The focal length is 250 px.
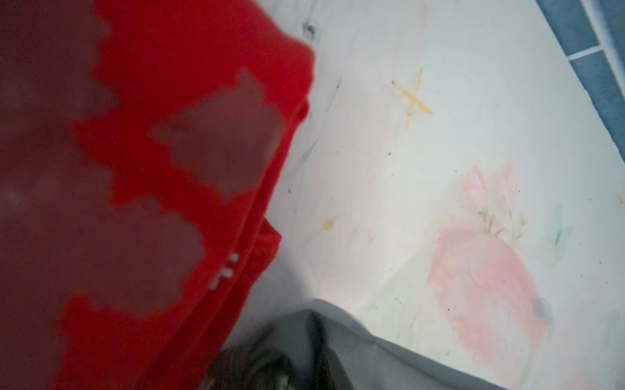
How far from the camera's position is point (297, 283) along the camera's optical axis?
10.0 centimetres

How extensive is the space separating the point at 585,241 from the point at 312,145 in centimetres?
31.2

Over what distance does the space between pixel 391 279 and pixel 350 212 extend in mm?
43

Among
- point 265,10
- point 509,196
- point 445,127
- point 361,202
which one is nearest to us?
point 265,10

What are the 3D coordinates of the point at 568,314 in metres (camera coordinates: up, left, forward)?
(-0.107, -0.244, 0.241)

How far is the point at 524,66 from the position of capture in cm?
19.1

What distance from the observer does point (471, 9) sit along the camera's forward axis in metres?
0.159

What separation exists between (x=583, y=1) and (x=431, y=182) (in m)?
0.215

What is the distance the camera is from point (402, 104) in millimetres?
131

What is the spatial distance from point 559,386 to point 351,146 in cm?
32.1

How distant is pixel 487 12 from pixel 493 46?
18mm

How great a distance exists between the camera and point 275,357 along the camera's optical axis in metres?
0.081

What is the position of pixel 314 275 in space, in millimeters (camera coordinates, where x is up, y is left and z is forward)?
(-33, 0, 104)

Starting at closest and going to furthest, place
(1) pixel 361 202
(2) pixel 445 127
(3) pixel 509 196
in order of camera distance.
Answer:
(1) pixel 361 202, (2) pixel 445 127, (3) pixel 509 196

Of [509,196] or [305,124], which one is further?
[509,196]

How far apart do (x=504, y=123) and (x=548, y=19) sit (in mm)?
93

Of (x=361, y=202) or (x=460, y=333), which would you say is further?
(x=460, y=333)

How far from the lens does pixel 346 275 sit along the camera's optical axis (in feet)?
0.371

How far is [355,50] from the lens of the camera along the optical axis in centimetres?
11.7

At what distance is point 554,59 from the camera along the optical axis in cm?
21.3

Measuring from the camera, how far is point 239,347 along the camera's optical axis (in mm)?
86

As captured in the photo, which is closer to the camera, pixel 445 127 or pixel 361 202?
pixel 361 202

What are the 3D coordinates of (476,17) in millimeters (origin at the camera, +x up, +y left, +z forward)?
(97, -96, 162)
